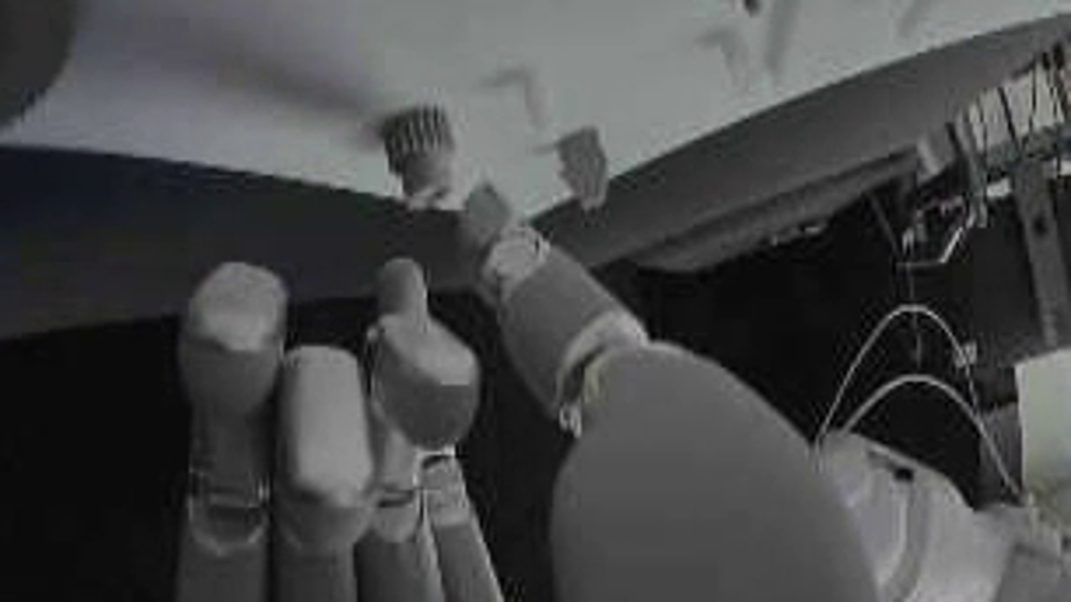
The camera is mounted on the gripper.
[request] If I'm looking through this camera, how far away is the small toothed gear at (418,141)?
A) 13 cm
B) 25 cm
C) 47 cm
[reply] A)
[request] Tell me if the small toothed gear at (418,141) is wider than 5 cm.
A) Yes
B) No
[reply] B)
